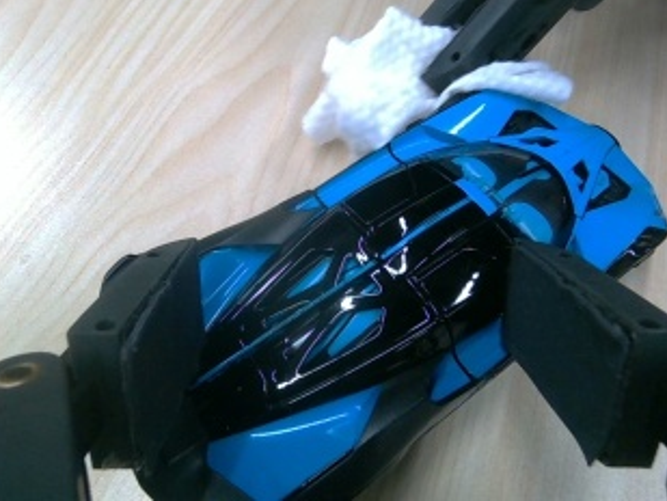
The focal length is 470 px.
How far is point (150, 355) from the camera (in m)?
0.068
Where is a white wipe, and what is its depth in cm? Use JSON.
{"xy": [376, 96], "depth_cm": 13.7}
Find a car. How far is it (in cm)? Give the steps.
Location: (355, 279)
Edges: (288, 201), (456, 407)
Apparent size = √((456 - 288)² + (407 - 201)²) = 266 px
True size ≈ 5.4 cm
Depth = focal length × true size / apparent size = 470 × 5.4 / 266 = 9.5 cm
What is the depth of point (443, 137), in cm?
11.9
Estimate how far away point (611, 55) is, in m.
0.181
